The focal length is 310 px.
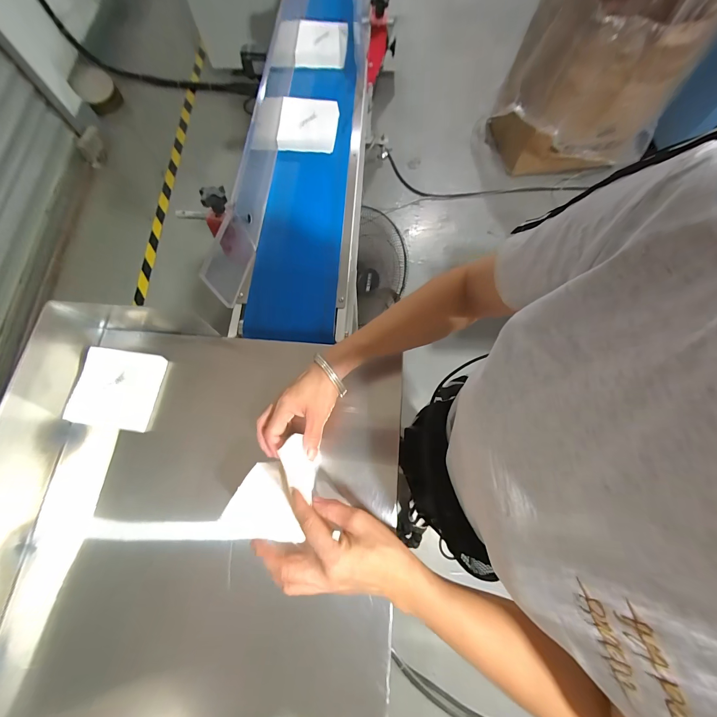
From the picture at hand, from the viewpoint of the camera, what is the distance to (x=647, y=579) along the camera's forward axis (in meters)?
0.153

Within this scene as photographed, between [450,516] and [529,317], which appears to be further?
[450,516]

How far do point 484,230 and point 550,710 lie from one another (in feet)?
5.825

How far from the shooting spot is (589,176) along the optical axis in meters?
1.564

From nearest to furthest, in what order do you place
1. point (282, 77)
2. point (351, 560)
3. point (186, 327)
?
point (351, 560), point (186, 327), point (282, 77)

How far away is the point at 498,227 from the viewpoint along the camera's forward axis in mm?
1642

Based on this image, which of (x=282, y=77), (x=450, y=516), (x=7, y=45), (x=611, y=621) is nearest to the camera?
(x=611, y=621)

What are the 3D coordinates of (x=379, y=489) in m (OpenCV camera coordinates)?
(0.059, 0.372, 0.873)

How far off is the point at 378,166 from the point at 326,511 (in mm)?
1868

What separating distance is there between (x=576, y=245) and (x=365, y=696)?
0.889 metres

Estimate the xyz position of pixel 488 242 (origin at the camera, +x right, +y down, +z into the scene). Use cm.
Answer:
(68.2, -61.1, 161.5)

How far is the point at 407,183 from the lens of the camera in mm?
1731

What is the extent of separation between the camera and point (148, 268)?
1.579 meters

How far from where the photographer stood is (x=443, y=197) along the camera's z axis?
168.0 centimetres

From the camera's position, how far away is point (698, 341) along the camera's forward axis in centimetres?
14.4

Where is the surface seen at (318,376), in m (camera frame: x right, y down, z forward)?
(-0.049, 0.022, 0.379)

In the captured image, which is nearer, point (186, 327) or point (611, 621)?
point (611, 621)

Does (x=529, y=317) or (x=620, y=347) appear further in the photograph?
(x=529, y=317)

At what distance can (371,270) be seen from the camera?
3.639 ft

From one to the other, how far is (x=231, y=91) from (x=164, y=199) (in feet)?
2.688

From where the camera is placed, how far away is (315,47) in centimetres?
71.1

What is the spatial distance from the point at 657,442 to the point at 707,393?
1.24 inches

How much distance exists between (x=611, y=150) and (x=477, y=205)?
24.70 inches
